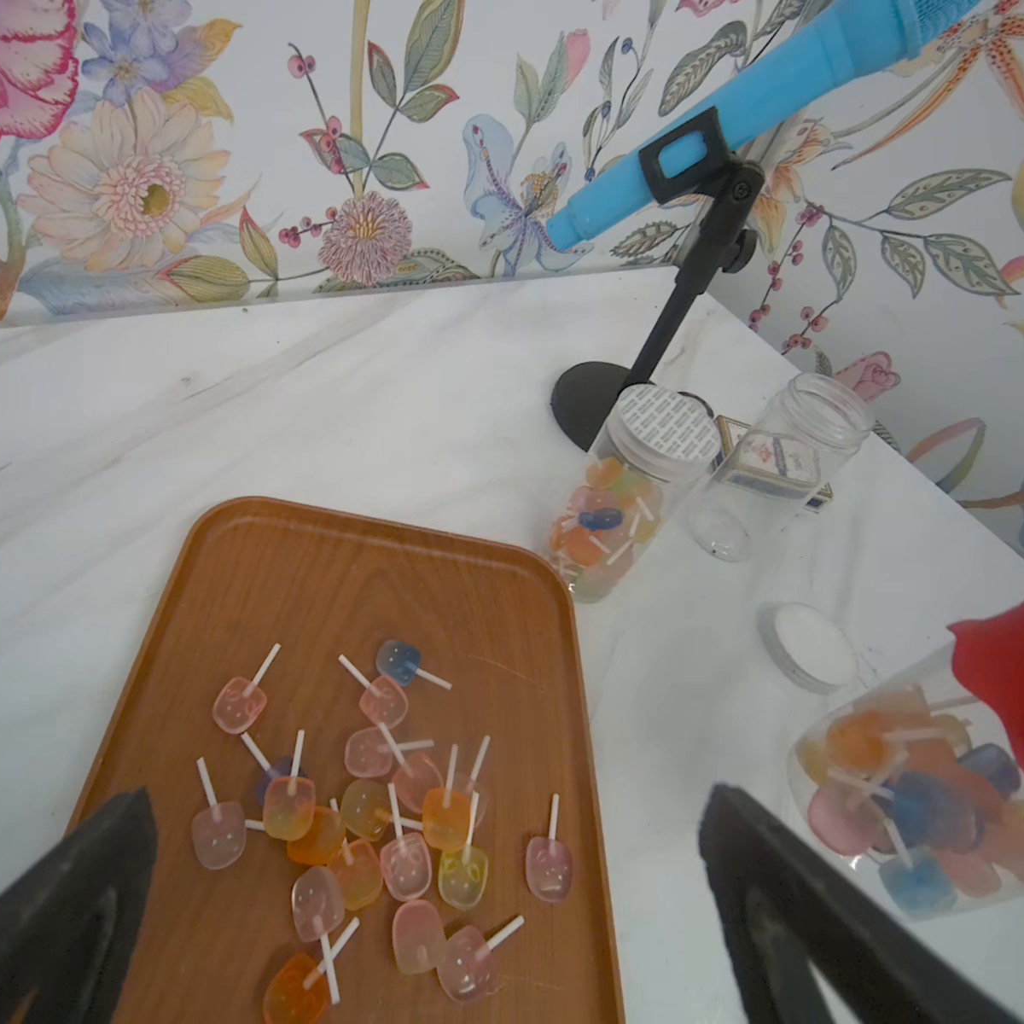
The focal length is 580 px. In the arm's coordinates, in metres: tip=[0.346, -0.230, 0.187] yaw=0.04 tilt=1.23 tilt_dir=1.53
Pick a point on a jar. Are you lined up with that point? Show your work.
Jar: pixel (652, 453)
Where the gripper would land if lowered straight down: (331, 961)
Offset right in the image ≈ 0.121 m
Offset up in the image ≈ 0.171 m
Image right, in the arm's axes = (cos(yaw), sin(yaw)) = (cos(0.04), sin(0.04)) = (0.999, 0.040)
Image up, in the arm's axes = (-sin(yaw), cos(yaw)) = (-0.040, 0.999)
Move = offset right * image right + offset up * image up = 0.121 * (0.999, 0.040) + 0.171 * (-0.040, 0.999) = (0.114, 0.176) m
Target = tip + move = (0.346, -0.230) + (0.114, 0.176) = (0.460, -0.054) m
Distance to move = sqrt(0.114^2 + 0.176^2) = 0.210 m
Lined up (within 0.02 m)? 0.210 >= 0.02, so no
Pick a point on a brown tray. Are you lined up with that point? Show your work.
Brown tray: pixel (322, 581)
Where the gripper would land if lowered straight down: (331, 961)
Offset right in the image ≈ -0.024 m
Offset up in the image ≈ 0.160 m
Image right, in the arm's axes = (cos(yaw), sin(yaw)) = (cos(0.04), sin(0.04)) = (0.999, 0.040)
Image up, in the arm's axes = (-sin(yaw), cos(yaw)) = (-0.040, 0.999)
Move = offset right * image right + offset up * image up = -0.024 * (0.999, 0.040) + 0.160 * (-0.040, 0.999) = (-0.030, 0.159) m
Target = tip + move = (0.346, -0.230) + (-0.030, 0.159) = (0.316, -0.071) m
Distance to move = sqrt((-0.030)^2 + 0.159^2) = 0.162 m
Lined up (within 0.02 m)? 0.162 >= 0.02, so no
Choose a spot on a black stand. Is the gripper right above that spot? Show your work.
Black stand: pixel (725, 179)
Where the gripper would land if lowered straight down: (331, 961)
Offset right in the image ≈ 0.188 m
Offset up in the image ≈ 0.353 m
Image right, in the arm's axes = (cos(yaw), sin(yaw)) = (cos(0.04), sin(0.04)) = (0.999, 0.040)
Image up, in the arm's axes = (-sin(yaw), cos(yaw)) = (-0.040, 0.999)
Move = offset right * image right + offset up * image up = 0.188 * (0.999, 0.040) + 0.353 * (-0.040, 0.999) = (0.174, 0.360) m
Target = tip + move = (0.346, -0.230) + (0.174, 0.360) = (0.520, 0.130) m
Distance to move = sqrt(0.174^2 + 0.360^2) = 0.400 m
Lined up (within 0.02 m)? 0.400 >= 0.02, so no
